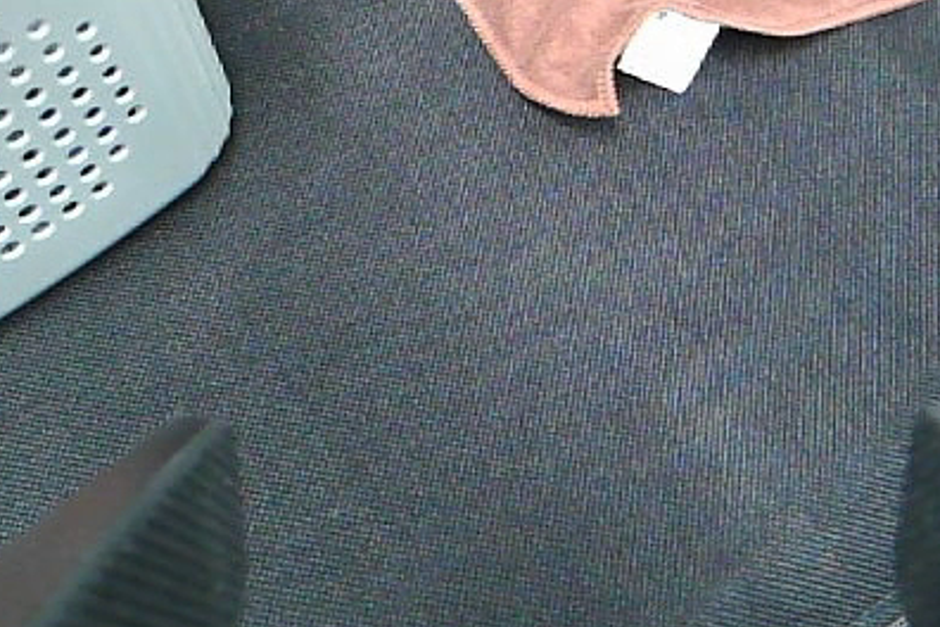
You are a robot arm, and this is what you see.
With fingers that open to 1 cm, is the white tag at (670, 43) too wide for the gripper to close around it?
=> yes
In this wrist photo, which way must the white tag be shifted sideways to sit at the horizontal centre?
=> left
